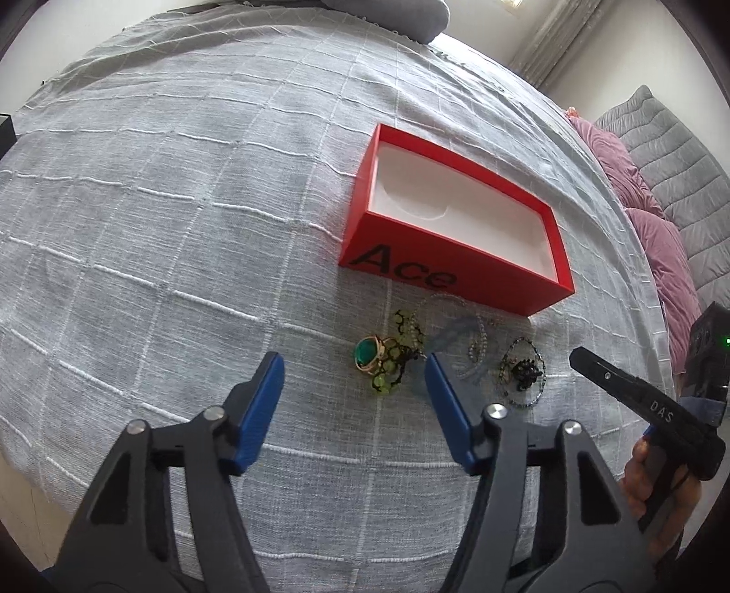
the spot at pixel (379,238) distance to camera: 15.3 cm.
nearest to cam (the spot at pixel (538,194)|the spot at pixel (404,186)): The spot at pixel (404,186).
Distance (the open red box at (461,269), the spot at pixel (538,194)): 28.4 cm.
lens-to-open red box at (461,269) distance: 16.8 cm.
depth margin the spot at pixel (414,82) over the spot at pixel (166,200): 20.1 cm.
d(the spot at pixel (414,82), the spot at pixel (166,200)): 41.6 cm.
